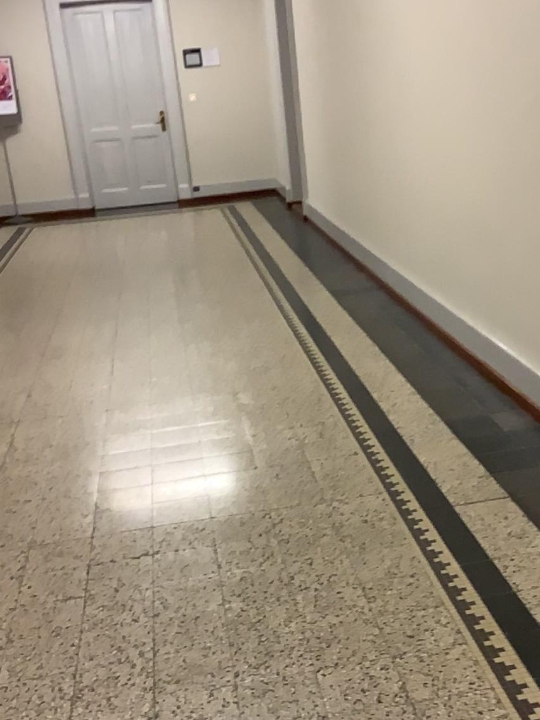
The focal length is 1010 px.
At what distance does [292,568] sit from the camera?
3079 mm

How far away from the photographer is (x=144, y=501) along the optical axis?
144 inches

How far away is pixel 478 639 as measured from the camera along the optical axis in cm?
256

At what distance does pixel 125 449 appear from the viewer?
13.8 ft

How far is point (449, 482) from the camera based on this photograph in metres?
3.53

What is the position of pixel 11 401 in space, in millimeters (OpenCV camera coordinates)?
(-1244, 205, 4992)

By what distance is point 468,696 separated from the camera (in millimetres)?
2336

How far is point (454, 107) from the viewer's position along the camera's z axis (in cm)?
474

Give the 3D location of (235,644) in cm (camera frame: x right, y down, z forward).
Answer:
(-9, 76, 269)

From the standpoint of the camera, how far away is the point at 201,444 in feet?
13.6

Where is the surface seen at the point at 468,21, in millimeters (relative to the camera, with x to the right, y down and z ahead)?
(865, -1475, 4425)

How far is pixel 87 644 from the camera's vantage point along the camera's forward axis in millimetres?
2763
